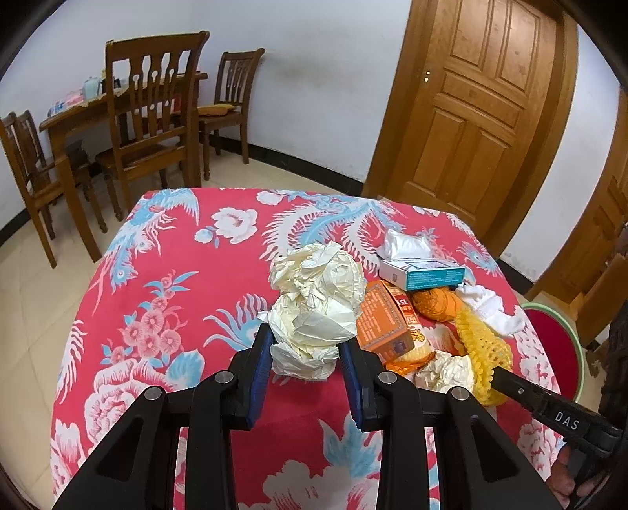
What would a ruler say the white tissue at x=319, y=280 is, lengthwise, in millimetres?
63
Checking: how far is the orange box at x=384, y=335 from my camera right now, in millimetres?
144
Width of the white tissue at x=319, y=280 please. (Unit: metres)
0.038
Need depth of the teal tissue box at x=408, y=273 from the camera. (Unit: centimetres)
21.4
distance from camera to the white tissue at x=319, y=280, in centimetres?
10.7
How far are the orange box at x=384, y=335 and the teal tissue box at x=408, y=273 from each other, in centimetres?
9.2
